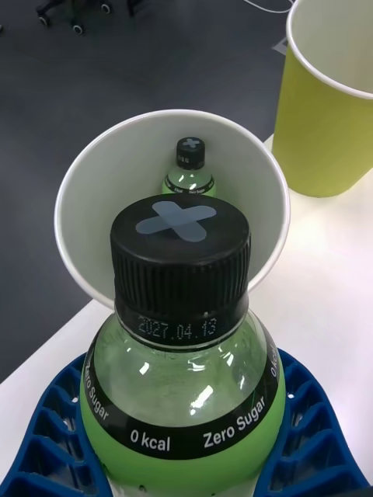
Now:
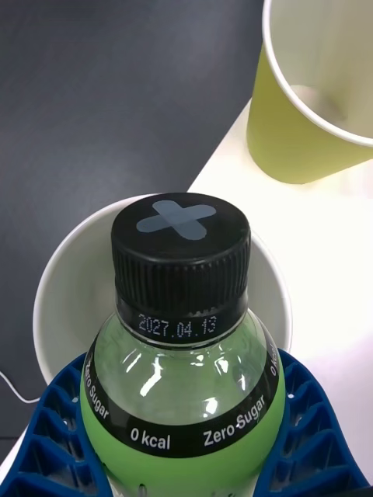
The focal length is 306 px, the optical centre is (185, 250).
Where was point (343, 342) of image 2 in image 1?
[352, 353]
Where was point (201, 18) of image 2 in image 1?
[247, 117]
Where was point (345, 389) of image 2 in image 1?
[354, 409]
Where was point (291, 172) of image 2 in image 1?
[306, 171]
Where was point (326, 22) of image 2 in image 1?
[341, 61]
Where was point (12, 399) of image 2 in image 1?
out of view
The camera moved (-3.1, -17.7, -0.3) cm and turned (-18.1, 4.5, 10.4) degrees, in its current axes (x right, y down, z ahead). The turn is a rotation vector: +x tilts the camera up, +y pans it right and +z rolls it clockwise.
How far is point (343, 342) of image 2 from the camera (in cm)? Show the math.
Same point in image 1: (352, 353)
Lens distortion: small
With the camera's turn undone = (352, 353) rotated by (18.1, -4.5, -10.4) degrees = (323, 224)
Shift in y = 224 − 342 = -118 px
Pixels from centre = 224 − 250 = -26 px
Depth = (focal length × move down − pixels from centre × move ahead) / shift = (306 × (-17.7) − (-26) × (-0.3)) / (-118) = (-5416.2 − 7.8) / (-118) = -5424 / (-118) = 46.0 cm
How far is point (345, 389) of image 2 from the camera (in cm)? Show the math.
Same point in image 1: (354, 409)
Lens distortion: small
With the camera's turn undone = (354, 409) rotated by (18.1, -4.5, -10.4) degrees = (325, 271)
Shift in y = 271 − 389 = -118 px
Pixels from centre = 271 − 250 = 21 px
Depth = (focal length × move down − pixels from centre × move ahead) / shift = (306 × (-17.7) − 21 × (-0.3)) / (-118) = (-5416.2 − (-6.3)) / (-118) = -5409.9 / (-118) = 45.8 cm
